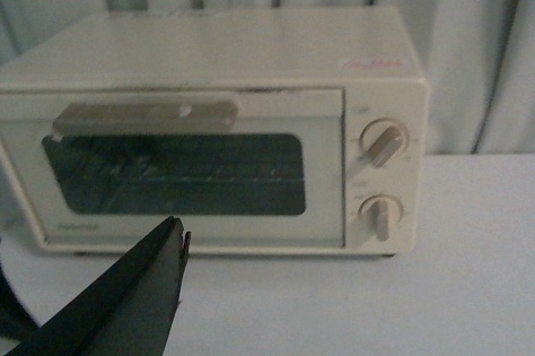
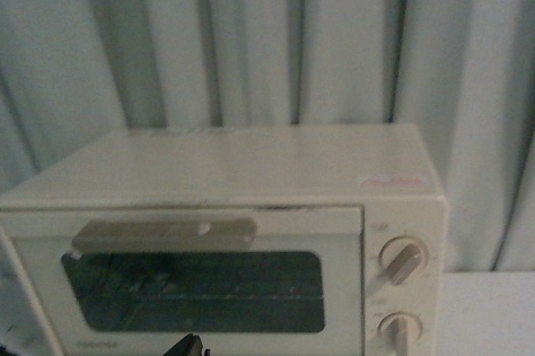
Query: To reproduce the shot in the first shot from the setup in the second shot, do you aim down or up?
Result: down
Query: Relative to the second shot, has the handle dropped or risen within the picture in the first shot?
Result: risen
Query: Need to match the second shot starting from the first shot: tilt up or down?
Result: up
